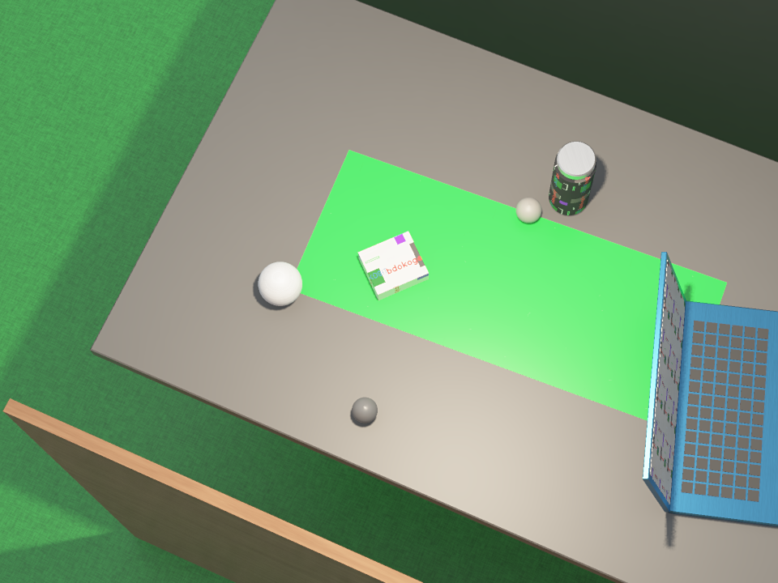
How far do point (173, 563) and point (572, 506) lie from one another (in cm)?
108.7

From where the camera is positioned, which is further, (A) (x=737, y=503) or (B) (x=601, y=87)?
(B) (x=601, y=87)

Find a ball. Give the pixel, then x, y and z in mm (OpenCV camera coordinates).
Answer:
[279, 283], at (-162, -11, 2296)

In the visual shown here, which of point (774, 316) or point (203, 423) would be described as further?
point (203, 423)

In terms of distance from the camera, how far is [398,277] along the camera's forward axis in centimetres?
233.2

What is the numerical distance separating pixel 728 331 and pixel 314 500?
1076mm

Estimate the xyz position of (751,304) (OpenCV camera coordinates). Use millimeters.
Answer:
(548, 20, 2333)

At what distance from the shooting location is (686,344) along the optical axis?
2.302m

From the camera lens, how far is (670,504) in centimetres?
222.5

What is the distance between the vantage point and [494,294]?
234.9cm

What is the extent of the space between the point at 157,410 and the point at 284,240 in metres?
0.885

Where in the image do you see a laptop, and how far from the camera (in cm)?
(712, 408), 226.9 cm

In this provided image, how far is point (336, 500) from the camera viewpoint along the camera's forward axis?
308.1cm

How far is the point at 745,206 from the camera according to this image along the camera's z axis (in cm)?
238.5

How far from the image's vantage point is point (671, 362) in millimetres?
2203

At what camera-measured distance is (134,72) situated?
3.405m

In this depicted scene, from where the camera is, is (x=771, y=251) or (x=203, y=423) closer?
(x=771, y=251)

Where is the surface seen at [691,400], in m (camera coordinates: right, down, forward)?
(0.446, 0.161, 2.273)

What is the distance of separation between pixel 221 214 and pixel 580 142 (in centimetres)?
56.9
